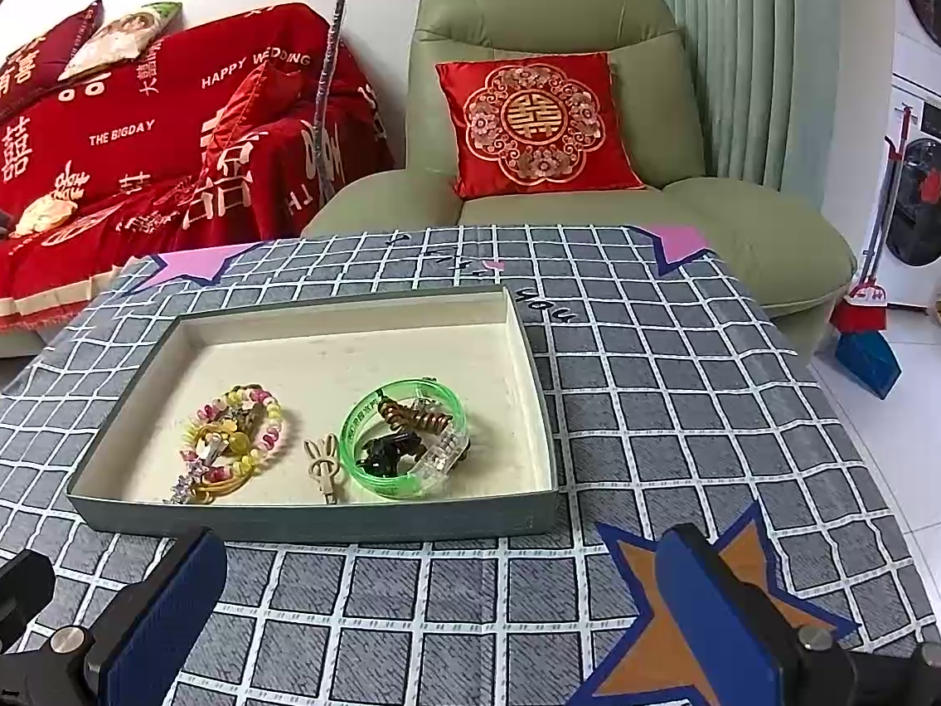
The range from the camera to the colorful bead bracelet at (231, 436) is 302 mm.
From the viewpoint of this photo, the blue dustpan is 1103 mm away.
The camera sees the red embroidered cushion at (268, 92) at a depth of 1003 mm.
